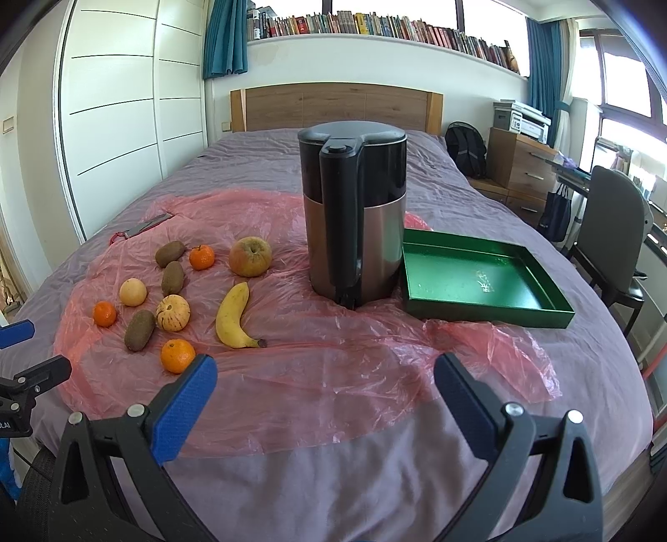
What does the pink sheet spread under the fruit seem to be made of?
It seems to be made of thin, see-through plastic.
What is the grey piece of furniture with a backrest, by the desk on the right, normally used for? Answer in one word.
Sitting
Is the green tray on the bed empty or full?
The green tray is empty.
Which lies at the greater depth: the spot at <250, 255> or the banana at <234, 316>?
spot at <250, 255>
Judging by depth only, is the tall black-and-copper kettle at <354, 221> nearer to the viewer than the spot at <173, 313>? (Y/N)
Y
